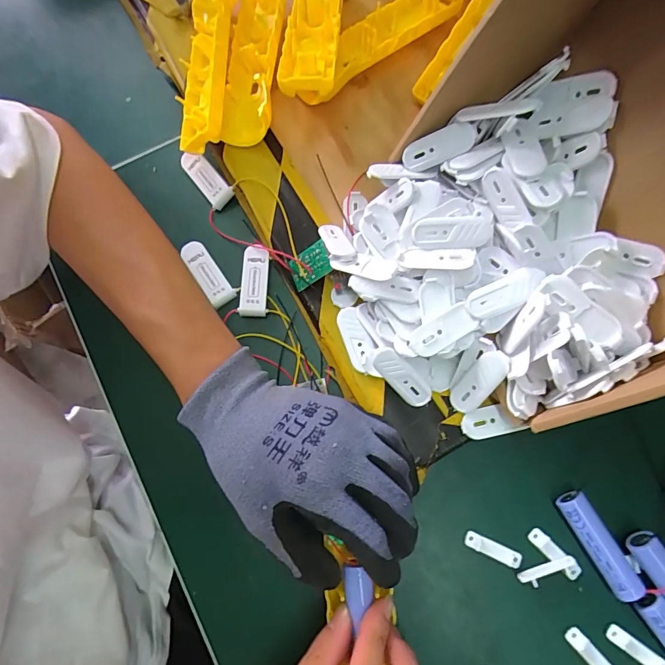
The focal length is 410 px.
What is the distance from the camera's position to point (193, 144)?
1.064ft

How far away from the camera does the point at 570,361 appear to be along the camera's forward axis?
10.00 inches

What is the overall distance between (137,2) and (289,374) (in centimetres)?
36.6

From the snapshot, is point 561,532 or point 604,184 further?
point 561,532

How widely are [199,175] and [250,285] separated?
0.106 meters

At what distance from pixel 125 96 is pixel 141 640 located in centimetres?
48.7

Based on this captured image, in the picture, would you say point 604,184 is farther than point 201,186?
No

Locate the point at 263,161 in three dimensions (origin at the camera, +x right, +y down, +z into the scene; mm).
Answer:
(-56, -138, 333)

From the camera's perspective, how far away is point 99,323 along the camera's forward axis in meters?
0.321

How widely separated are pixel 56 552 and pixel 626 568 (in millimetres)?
406

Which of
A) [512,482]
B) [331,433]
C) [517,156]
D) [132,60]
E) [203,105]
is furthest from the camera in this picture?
[132,60]

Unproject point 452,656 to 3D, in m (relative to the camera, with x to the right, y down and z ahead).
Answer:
(0.077, 0.207, 0.264)

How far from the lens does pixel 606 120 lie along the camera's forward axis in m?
0.227

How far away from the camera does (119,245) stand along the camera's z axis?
0.274m

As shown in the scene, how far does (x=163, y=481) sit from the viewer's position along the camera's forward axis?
0.315 metres

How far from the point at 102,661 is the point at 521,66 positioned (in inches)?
20.05

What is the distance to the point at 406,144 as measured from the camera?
28.3 cm

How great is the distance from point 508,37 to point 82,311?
334 mm

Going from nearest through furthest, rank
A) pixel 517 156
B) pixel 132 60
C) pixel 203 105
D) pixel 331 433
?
pixel 331 433 → pixel 517 156 → pixel 203 105 → pixel 132 60

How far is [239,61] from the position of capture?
0.331 meters

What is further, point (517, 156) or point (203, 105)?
point (203, 105)

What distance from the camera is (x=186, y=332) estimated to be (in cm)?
26.0

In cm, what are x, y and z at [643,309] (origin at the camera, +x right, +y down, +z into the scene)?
(17.3, -1.3, 23.0)
